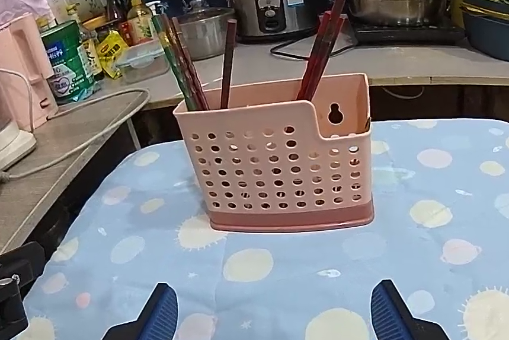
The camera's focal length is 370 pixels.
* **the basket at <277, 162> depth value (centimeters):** 35.0
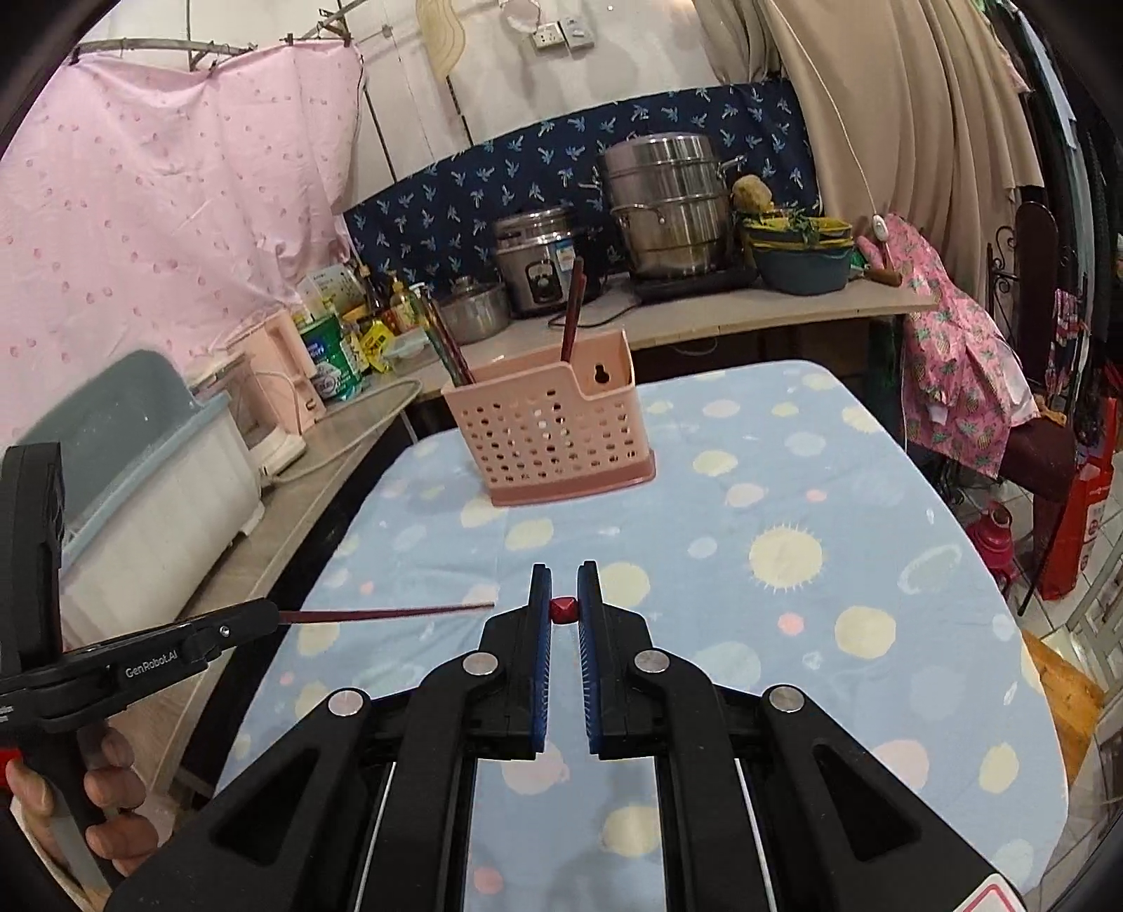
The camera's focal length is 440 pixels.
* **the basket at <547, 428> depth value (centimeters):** 41.9
